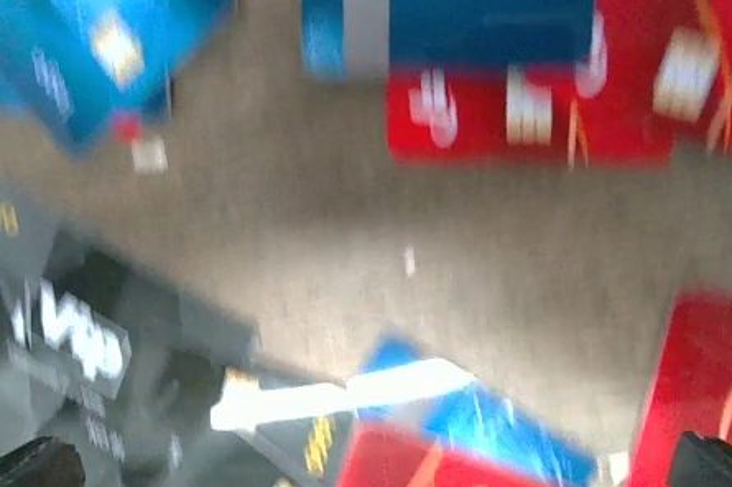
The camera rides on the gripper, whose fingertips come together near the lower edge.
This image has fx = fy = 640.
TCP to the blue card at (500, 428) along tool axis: 38 millimeters.
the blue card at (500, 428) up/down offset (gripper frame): 23 millimeters down.
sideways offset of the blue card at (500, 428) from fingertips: 27 millimeters right.
